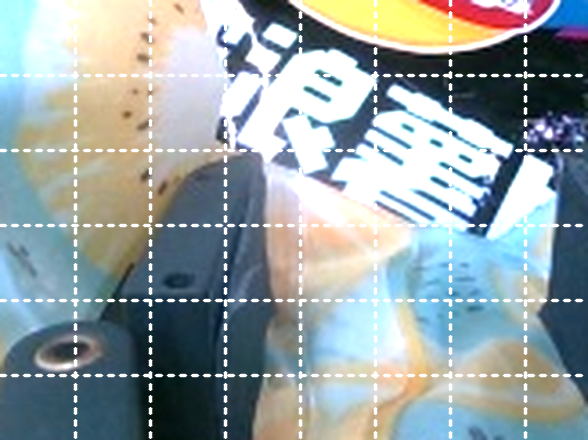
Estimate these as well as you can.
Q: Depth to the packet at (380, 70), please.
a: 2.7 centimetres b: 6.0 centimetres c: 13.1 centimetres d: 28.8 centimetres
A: c
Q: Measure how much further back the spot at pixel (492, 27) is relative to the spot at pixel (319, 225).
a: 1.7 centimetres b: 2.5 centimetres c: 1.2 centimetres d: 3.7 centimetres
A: d
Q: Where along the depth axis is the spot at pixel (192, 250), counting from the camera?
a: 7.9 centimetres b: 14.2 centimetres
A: a
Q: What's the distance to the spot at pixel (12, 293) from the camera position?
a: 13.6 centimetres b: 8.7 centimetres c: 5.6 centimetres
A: b
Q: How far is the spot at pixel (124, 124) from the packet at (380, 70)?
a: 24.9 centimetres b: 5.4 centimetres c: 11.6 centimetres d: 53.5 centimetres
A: b
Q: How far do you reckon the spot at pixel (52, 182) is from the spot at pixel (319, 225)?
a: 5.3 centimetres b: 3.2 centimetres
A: b
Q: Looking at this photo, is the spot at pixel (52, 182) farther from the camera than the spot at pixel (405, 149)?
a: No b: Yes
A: a
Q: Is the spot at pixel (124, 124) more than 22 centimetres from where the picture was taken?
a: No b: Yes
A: a
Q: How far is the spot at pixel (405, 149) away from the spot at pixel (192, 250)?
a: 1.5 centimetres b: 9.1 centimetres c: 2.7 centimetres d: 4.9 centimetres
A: d
